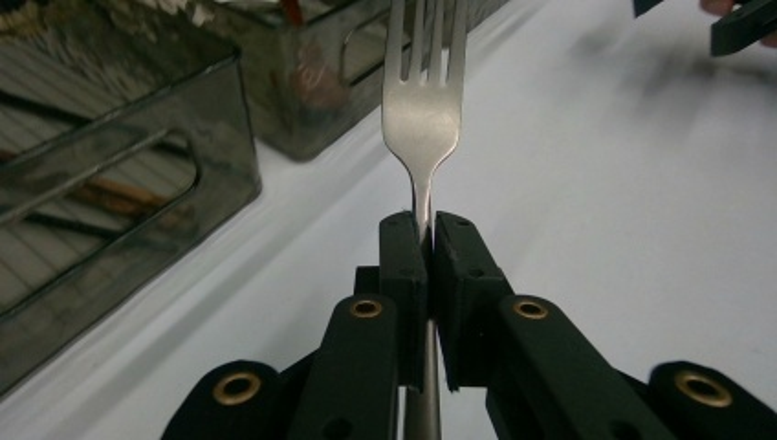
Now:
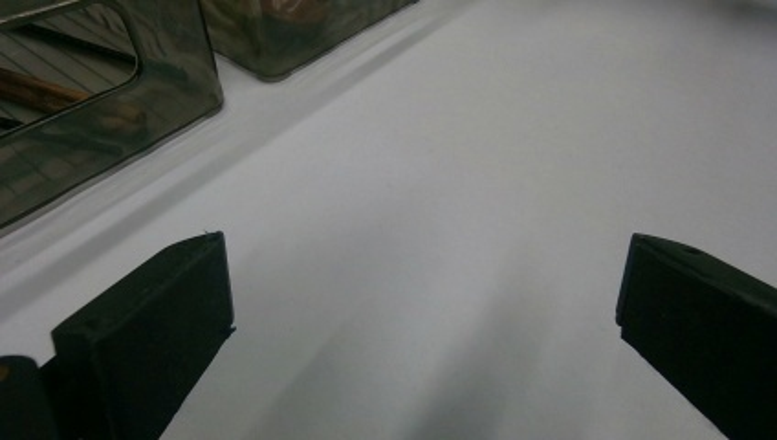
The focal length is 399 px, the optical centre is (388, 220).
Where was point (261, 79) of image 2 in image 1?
[294, 160]
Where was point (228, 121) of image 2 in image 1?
[267, 206]
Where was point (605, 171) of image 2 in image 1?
[620, 236]
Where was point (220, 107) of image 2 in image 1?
[260, 192]
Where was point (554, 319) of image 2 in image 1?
hidden
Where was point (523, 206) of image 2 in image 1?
[548, 278]
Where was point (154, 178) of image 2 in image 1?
[208, 269]
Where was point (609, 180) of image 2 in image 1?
[624, 246]
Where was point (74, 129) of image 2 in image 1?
[141, 237]
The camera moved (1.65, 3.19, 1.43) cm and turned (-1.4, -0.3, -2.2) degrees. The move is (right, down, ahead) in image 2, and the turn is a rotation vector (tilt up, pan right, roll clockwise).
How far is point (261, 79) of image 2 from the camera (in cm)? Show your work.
Same point in image 1: (294, 160)
Lens distortion: small
Corrected for the turn = (294, 160) rotated by (1.4, 0.3, 2.2) degrees = (298, 147)
Parallax in y = 147 - 79 = 68 px
Pixels from centre = 147 - 220 = -73 px
Depth = (focal length * move down - pixels from centre * move ahead) / parallax = (399 * 3.19 - (-73) * 1.43) / 68 = (1272.81 - (-104.39)) / 68 = 1377.2 / 68 = 20.3 cm
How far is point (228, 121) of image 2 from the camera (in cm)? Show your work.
Same point in image 1: (267, 206)
Lens distortion: small
Corrected for the turn = (267, 206) rotated by (1.4, 0.3, 2.2) degrees = (270, 192)
Parallax in y = 192 - 121 = 71 px
Pixels from centre = 192 - 220 = -28 px
Depth = (focal length * move down - pixels from centre * move ahead) / parallax = (399 * 3.19 - (-28) * 1.43) / 71 = (1272.81 - (-40.04)) / 71 = 1312.85 / 71 = 18.5 cm
